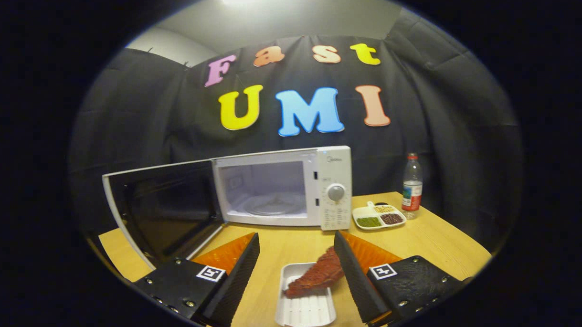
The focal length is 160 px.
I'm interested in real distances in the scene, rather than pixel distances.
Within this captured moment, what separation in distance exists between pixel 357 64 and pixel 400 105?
412 mm

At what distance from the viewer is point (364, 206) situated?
49.1 cm

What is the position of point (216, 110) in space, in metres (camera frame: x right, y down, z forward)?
(-0.481, -0.394, 0.879)

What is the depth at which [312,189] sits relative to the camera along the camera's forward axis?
347 millimetres

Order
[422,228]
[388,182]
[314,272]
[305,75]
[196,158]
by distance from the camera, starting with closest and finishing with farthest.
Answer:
1. [314,272]
2. [422,228]
3. [388,182]
4. [305,75]
5. [196,158]

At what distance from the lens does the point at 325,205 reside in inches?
13.59

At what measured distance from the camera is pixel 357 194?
72.0 cm

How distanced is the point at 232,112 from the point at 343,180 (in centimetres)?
81.2

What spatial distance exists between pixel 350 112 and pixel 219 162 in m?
0.682

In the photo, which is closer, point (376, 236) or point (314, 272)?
point (314, 272)

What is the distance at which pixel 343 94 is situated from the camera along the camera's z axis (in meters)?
0.748

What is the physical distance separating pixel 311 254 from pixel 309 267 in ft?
0.201

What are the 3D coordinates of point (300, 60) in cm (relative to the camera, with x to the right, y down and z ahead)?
(5.1, -76.2, 79.2)

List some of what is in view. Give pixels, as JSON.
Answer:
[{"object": "white ridged tray", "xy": [306, 307]}, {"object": "plastic water bottle", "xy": [411, 185]}, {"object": "white microwave", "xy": [283, 190]}]

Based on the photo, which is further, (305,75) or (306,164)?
(305,75)

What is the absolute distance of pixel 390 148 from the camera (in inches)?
27.42

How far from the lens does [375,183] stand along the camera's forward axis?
706mm

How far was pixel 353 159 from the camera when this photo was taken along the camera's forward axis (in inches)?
28.77
